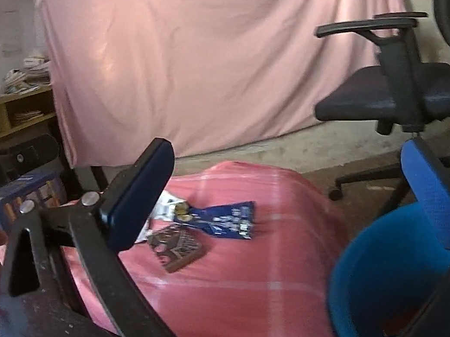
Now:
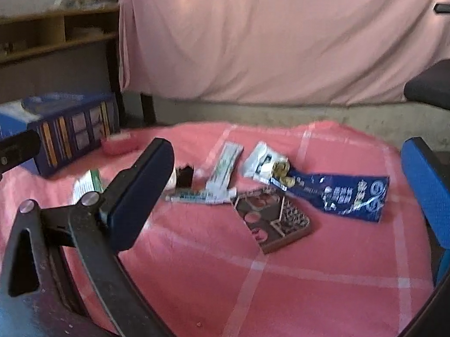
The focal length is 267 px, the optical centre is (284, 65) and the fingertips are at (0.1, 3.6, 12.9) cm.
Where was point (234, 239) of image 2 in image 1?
[146, 266]
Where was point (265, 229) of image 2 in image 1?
[168, 255]
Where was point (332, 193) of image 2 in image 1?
[219, 221]
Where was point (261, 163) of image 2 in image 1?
[166, 207]
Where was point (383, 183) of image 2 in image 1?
[249, 208]
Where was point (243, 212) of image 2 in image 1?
[154, 245]
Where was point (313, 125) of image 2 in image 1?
[215, 167]
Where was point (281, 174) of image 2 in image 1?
[181, 212]
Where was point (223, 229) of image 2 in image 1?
[140, 259]
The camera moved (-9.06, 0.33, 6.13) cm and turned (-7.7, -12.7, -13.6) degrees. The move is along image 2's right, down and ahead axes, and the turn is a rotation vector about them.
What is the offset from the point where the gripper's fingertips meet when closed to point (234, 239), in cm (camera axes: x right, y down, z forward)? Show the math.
In image 1: (146, 266)
Lens distortion: too large to triangulate
Depth by eye ≈ 17.5 cm
Right of the camera ≈ -4.0 cm
Down from the camera ≈ 13.8 cm
From the fingertips = (right, down, depth) - fingertips = (-4.0, 13.8, 17.5) - (0.1, 3.6, 12.9) = (-4.1, 10.2, 4.6) cm
If I closed now, would that point be between the fingertips? no
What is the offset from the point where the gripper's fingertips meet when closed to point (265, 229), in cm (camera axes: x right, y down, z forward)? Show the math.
In image 1: (168, 255)
Lens distortion: too large to triangulate
Depth by eye ≈ 18.6 cm
Right of the camera ≈ -1.5 cm
Down from the camera ≈ 13.2 cm
From the fingertips = (right, down, depth) - fingertips = (-1.5, 13.2, 18.6) - (0.1, 3.6, 12.9) = (-1.6, 9.6, 5.7) cm
If I closed now, would that point be between the fingertips? no
